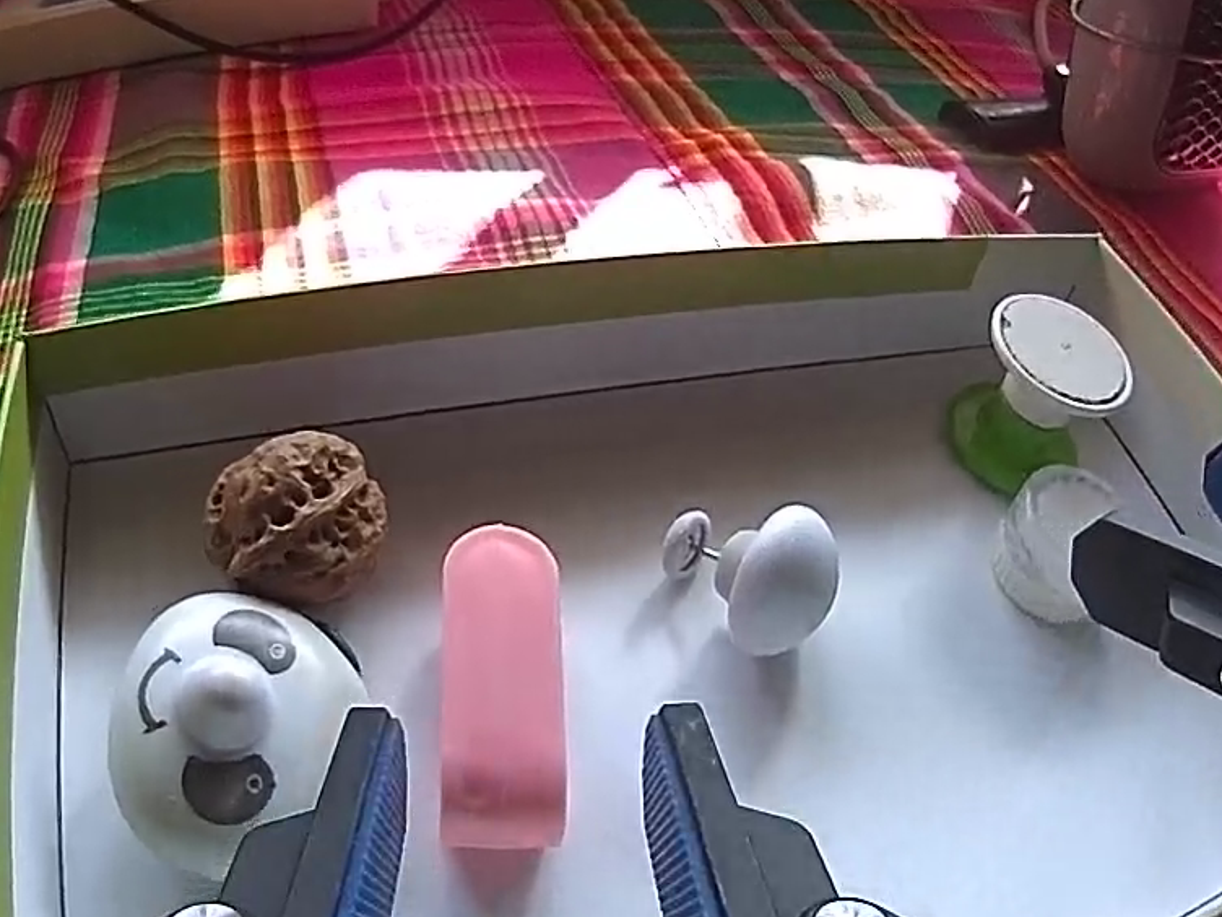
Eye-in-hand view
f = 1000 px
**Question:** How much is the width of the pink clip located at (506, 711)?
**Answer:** 17 mm

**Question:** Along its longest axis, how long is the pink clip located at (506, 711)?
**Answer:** 49 mm

